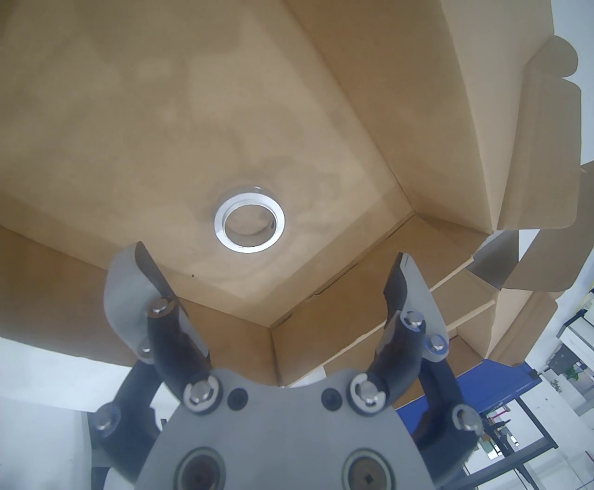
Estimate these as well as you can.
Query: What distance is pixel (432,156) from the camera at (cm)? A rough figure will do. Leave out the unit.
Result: 13
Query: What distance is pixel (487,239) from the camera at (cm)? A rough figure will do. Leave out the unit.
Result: 16
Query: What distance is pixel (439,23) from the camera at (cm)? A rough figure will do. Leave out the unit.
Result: 7
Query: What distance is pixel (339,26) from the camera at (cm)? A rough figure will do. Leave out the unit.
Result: 10
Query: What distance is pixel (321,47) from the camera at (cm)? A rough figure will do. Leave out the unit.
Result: 11
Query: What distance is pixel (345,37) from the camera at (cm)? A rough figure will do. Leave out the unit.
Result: 10
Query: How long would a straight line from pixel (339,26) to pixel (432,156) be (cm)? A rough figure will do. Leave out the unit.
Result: 9
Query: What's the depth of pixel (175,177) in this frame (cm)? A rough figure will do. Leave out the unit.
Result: 14
